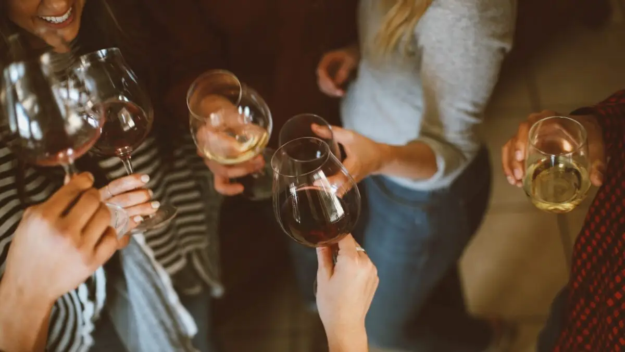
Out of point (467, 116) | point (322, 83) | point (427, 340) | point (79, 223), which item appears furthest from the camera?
point (427, 340)

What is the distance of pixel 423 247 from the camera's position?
98 centimetres

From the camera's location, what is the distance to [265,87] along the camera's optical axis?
3.72ft

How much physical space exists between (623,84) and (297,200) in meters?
1.41

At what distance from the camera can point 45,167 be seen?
0.77 meters

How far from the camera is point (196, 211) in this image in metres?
1.00

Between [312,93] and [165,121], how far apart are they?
302 millimetres

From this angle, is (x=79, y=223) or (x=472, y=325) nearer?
(x=79, y=223)

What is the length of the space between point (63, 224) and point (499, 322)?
3.43ft

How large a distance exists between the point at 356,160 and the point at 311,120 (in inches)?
3.7

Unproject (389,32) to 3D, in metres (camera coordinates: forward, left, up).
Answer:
(0.77, -0.11, 0.21)

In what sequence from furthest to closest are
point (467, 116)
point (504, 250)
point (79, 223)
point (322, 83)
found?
point (504, 250) → point (322, 83) → point (467, 116) → point (79, 223)

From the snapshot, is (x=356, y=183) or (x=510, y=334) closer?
(x=356, y=183)

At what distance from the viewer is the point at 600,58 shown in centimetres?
168

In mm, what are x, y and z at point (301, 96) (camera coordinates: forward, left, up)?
(1090, 21, 160)

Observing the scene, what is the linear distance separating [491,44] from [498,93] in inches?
41.3

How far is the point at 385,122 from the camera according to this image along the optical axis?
0.91m

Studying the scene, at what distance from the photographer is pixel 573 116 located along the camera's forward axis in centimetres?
74

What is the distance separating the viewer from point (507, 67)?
1729 millimetres

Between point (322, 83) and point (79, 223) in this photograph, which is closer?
point (79, 223)

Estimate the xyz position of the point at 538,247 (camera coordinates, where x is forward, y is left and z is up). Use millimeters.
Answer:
(1426, -594, -188)

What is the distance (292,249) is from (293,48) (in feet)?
1.33

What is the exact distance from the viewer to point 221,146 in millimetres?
785
